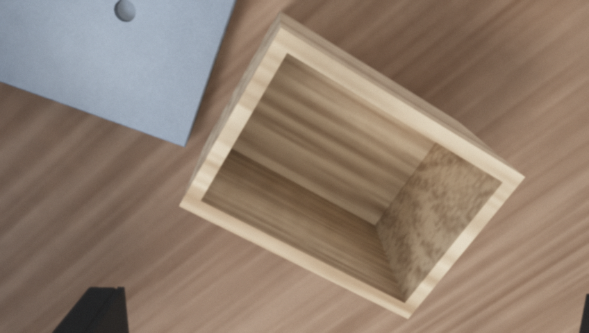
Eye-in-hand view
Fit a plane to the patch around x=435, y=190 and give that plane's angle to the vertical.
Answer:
Approx. 0 degrees
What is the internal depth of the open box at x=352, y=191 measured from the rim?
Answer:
Approx. 0.049 meters
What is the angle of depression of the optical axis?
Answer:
Approx. 68 degrees
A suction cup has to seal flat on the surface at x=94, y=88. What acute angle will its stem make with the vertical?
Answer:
Approx. 0 degrees
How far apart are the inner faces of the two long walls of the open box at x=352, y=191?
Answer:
Approx. 0.046 meters
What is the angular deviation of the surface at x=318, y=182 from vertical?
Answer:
Approx. 90 degrees
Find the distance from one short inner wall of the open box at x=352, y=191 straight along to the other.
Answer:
Approx. 0.068 meters
